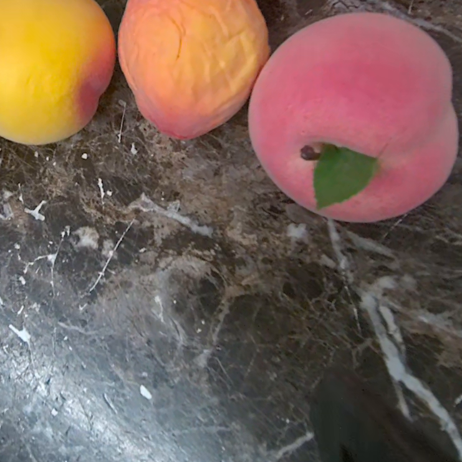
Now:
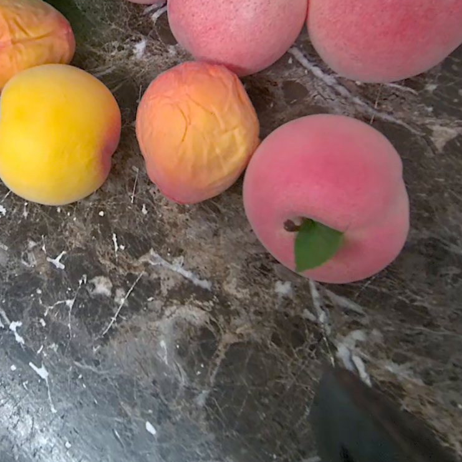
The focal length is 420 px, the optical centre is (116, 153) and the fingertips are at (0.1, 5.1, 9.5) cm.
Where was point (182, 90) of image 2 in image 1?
out of view
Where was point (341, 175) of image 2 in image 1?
[375, 83]
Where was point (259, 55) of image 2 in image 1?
out of view
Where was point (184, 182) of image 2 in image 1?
[184, 109]
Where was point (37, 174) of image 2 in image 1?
[8, 106]
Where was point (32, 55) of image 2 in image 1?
out of view
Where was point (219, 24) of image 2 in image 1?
out of view
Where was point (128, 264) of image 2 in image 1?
[116, 212]
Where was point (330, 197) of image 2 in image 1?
[361, 113]
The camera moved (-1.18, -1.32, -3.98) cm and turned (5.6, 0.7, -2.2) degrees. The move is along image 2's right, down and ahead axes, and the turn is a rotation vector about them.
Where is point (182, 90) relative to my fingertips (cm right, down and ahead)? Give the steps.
Match in image 1: out of view, so can't triangulate
Depth by eye ≈ 21.9 cm
Right of the camera ≈ 3.4 cm
Down from the camera ≈ -3.1 cm
From the fingertips = (right, down, depth) − fingertips = (3.4, -3.1, 21.9) − (0.1, 5.1, 9.5) = (3.3, -8.2, 12.4) cm
Would the fingertips close on that exact spot? no
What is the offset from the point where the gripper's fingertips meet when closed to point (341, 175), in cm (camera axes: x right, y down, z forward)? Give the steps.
Match in image 1: (375, 83)
Lens distortion: small, but non-square pixels can throw off triangulation
Depth by eye ≈ 18.6 cm
Right of the camera = (x − centre x) × depth / focal length = (341 − 116) × 18.6 / 420 = 10.0 cm
Down from the camera = (y − centre y) × depth / focal length = (175 − 153) × 18.6 / 420 = 1.0 cm
From the fingertips = (right, down, depth) − fingertips = (10.0, 1.0, 18.6) − (0.1, 5.1, 9.5) = (9.9, -4.1, 9.1) cm
Would the fingertips close on that exact spot? no
